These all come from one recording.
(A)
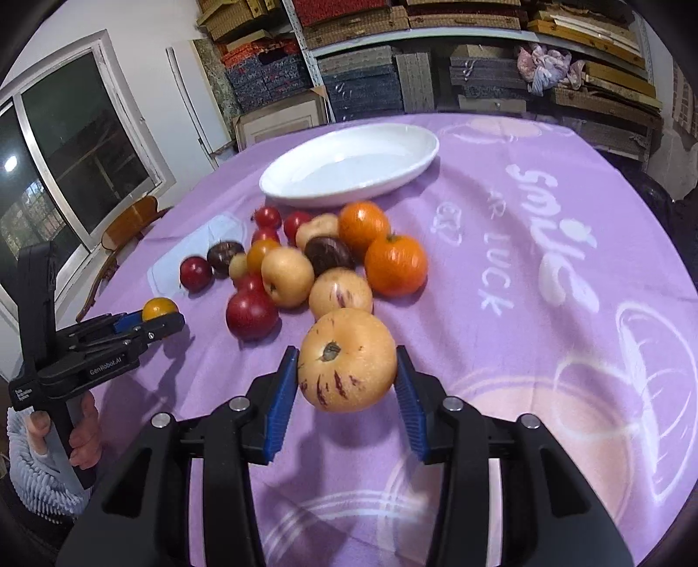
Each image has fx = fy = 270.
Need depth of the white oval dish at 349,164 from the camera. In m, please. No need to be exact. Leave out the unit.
0.37
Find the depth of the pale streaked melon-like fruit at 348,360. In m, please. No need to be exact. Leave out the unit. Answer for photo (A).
0.10
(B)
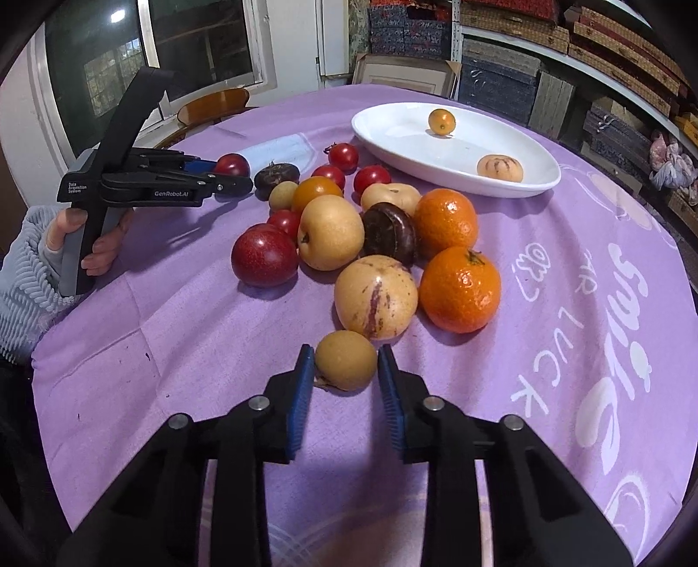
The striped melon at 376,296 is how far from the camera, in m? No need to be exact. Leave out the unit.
0.13
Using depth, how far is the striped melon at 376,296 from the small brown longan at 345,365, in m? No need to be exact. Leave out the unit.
0.04
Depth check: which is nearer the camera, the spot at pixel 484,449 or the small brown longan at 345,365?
spot at pixel 484,449
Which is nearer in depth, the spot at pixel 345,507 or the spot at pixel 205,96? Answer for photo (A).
spot at pixel 345,507
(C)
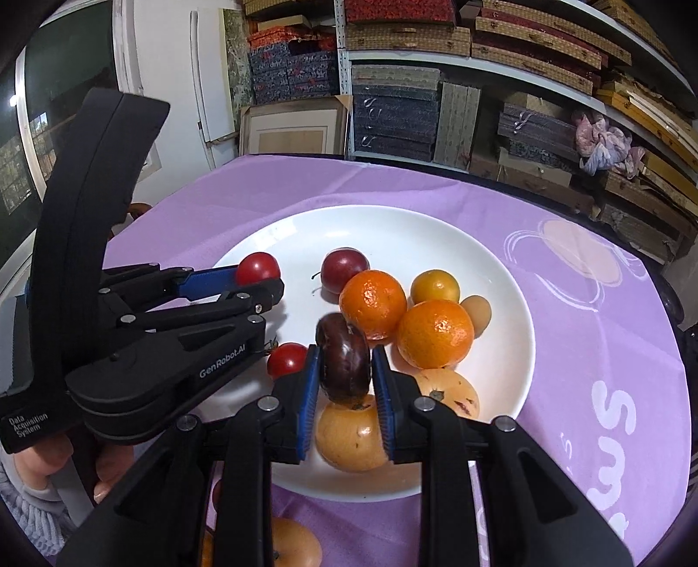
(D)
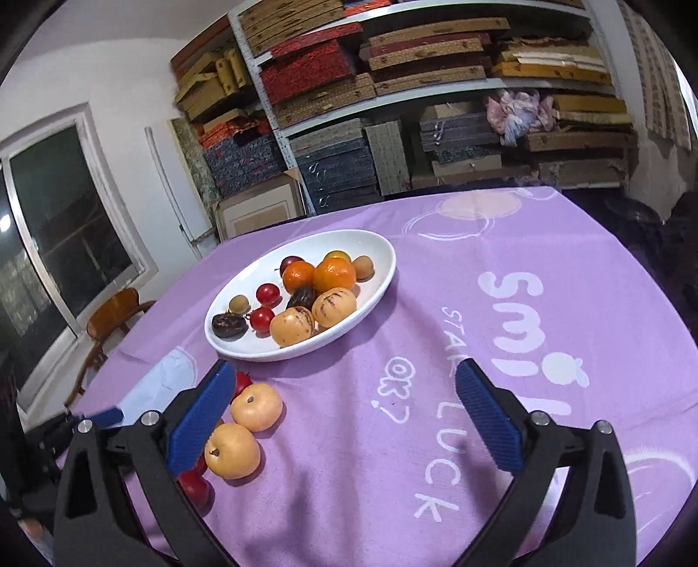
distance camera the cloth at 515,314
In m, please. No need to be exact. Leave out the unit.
0.21
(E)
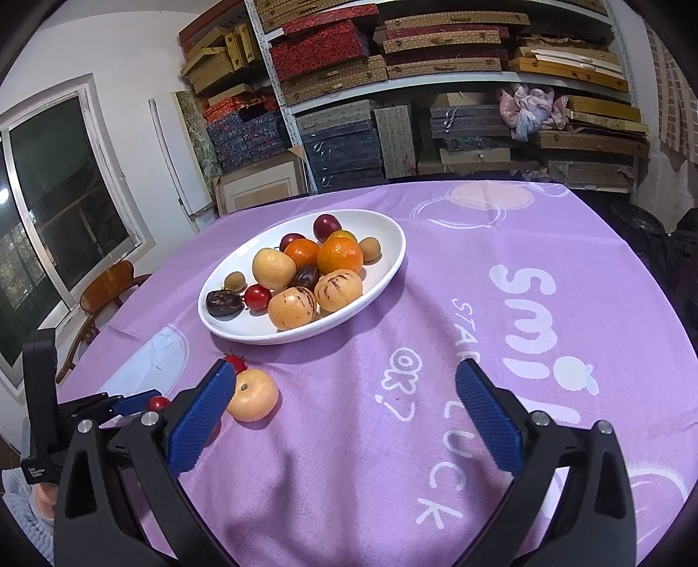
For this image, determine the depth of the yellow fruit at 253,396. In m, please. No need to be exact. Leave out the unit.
0.18
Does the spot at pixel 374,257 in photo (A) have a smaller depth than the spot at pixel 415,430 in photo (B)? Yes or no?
No.
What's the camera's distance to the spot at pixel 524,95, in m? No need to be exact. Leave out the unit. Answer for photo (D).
0.78
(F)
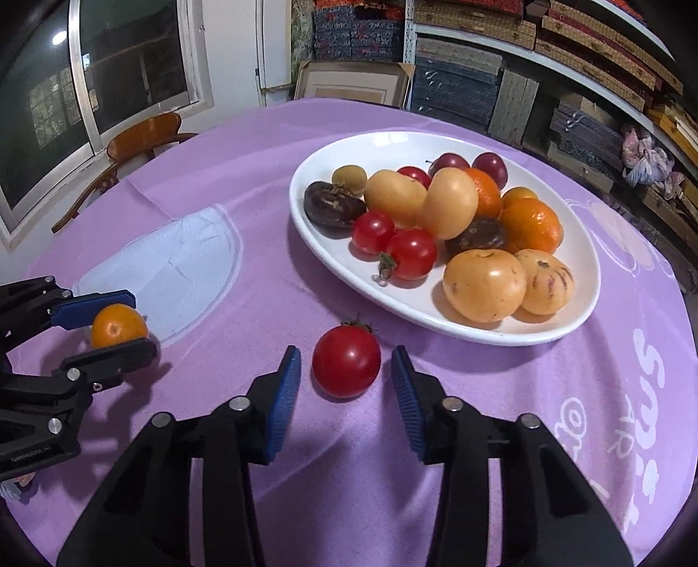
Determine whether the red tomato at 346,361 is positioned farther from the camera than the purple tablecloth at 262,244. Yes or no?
No.
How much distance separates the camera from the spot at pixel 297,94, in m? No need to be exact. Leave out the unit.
1.20
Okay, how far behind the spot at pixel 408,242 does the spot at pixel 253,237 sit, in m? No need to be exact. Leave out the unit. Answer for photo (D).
0.34
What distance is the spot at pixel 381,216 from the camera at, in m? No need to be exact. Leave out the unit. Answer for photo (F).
0.16
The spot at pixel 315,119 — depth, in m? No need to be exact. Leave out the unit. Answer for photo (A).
1.22
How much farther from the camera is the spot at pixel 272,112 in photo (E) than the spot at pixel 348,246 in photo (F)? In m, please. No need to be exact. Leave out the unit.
1.06
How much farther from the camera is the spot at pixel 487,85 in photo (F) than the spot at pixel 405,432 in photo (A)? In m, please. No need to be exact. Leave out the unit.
0.65
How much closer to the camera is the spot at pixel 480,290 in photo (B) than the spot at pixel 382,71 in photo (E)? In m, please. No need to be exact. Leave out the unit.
0.79
